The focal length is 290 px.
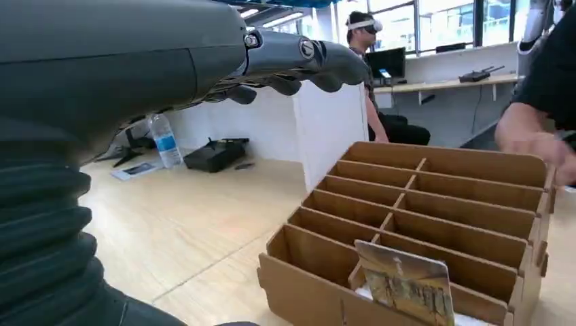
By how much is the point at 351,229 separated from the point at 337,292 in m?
0.065

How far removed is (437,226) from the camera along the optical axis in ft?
0.772

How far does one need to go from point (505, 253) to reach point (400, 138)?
1.817 metres

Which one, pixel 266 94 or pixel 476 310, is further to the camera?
pixel 266 94

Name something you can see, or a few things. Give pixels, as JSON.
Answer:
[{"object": "card", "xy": [405, 282]}]

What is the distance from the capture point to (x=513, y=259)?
0.201m

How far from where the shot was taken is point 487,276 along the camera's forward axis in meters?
0.194

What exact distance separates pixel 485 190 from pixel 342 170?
0.146 metres

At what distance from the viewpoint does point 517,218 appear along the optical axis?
0.700 feet

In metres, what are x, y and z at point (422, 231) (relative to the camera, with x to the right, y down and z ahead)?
(0.110, 0.057, 0.246)

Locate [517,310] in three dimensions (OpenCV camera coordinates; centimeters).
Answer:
(13.5, 8.8, 17.3)

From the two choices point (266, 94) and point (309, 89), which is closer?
point (309, 89)

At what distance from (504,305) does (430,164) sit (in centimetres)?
15.1

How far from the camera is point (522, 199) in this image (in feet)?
0.744

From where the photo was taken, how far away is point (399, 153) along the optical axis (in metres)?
0.317

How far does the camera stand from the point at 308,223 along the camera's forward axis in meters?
0.313

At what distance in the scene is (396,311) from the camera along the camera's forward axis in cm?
19.2
